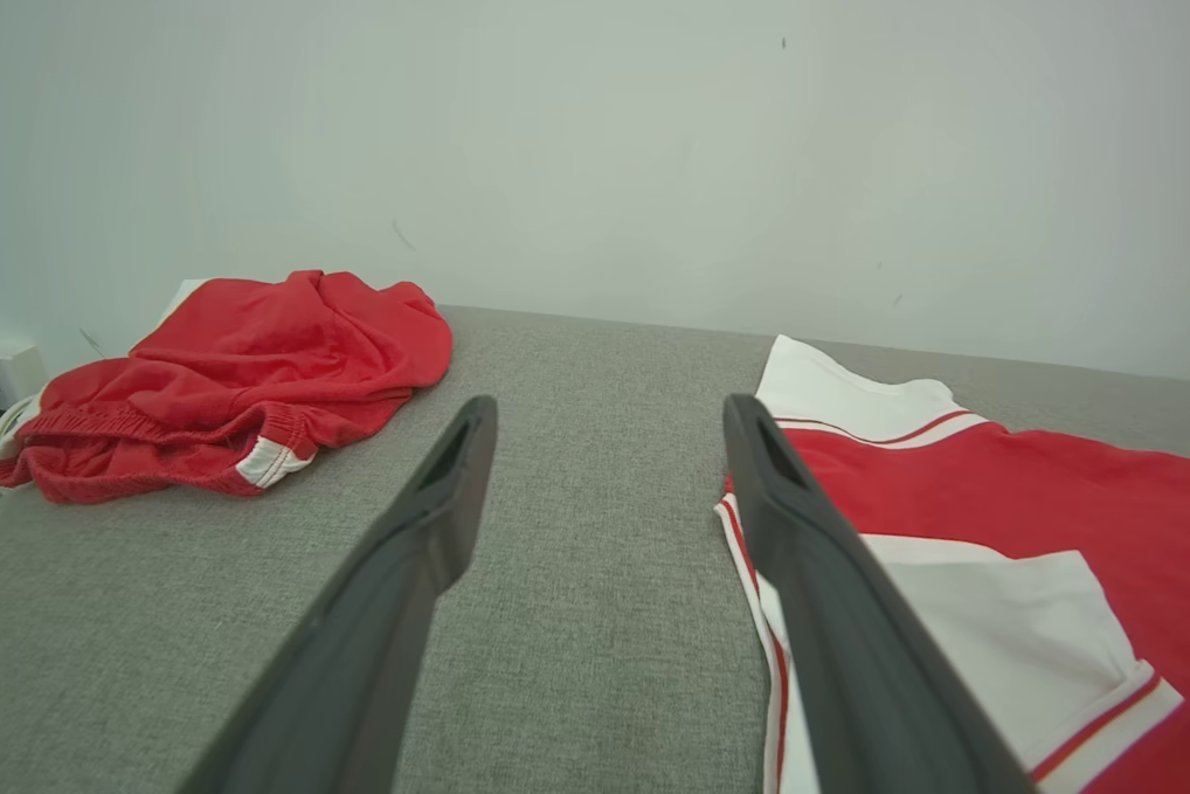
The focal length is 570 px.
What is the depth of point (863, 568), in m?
0.068
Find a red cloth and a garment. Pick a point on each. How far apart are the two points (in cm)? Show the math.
Red cloth: pixel (200, 409), depth ≈ 28.5 cm
Garment: pixel (1125, 579), depth ≈ 23.9 cm
Offset in the image plane ≈ 44.4 cm
Depth offset = 28.5 - 23.9 = 4.6 cm
Distance = √(offset in the image plane² + depth offset²) = √(44.4² + 4.6²) = 44.6 cm
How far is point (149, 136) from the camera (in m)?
0.607
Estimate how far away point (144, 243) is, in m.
0.660
